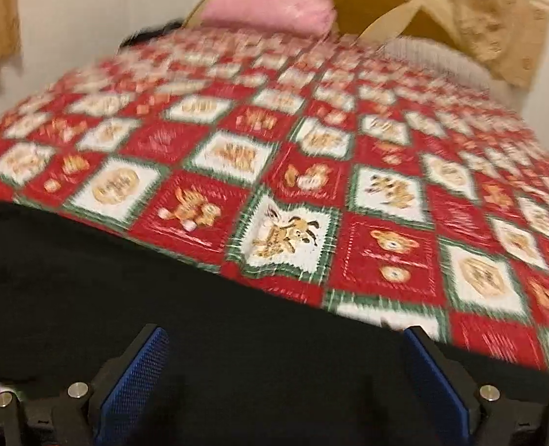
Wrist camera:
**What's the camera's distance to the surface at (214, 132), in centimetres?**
36.3

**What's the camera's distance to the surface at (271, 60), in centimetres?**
70.6

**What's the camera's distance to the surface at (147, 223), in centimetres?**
24.7

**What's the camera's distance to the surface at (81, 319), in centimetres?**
16.5

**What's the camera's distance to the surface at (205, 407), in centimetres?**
13.1

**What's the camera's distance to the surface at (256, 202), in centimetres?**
27.7

